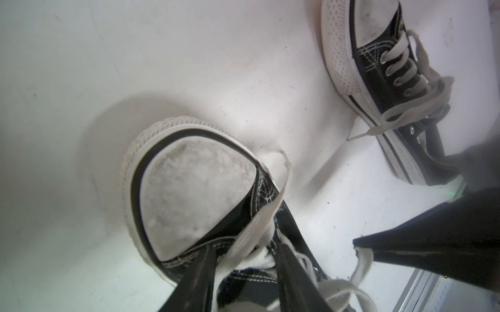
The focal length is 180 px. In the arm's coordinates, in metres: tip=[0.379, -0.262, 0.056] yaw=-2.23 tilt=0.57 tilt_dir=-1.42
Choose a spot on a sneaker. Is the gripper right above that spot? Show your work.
Sneaker: at (202, 195)
Where the gripper would land: (246, 252)
Error right in the image ≈ -0.022 m
Error up in the image ≈ 0.031 m
Image right, in the arm's axes = (cos(yaw), sin(yaw)) = (cos(-2.23), sin(-2.23)) = (-0.612, -0.790)
Image up, in the arm's axes = (-sin(yaw), cos(yaw)) = (0.790, -0.612)
Move = error right × image right + error up × image up = -0.022 × (-0.612, -0.790) + 0.031 × (0.790, -0.612) = (0.038, -0.002) m
Goal = tip + move = (0.379, -0.262) + (0.038, -0.002) = (0.417, -0.264) m
Distance to move = √(0.038² + (-0.002)²) = 0.038 m
Lined up (within 0.02 m)? 0.038 ≥ 0.02, so no
